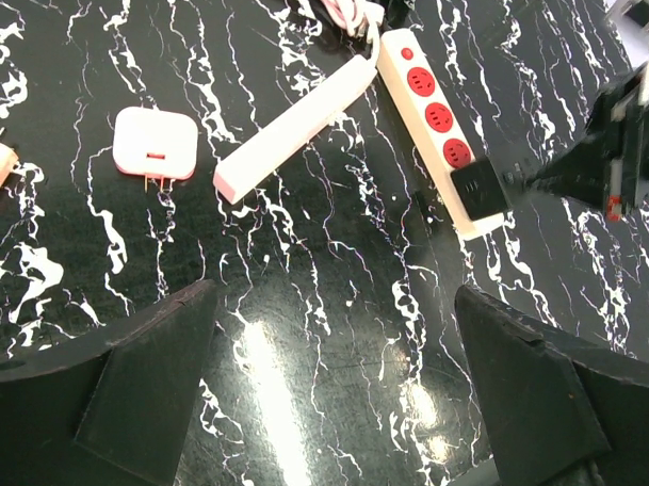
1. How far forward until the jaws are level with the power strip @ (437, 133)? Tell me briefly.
The along-axis distance from the fingertips to the power strip @ (437, 133) works out to 30.4 centimetres.
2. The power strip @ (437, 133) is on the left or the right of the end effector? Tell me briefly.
To bring the tool in line with the power strip @ (437, 133), nudge it right.
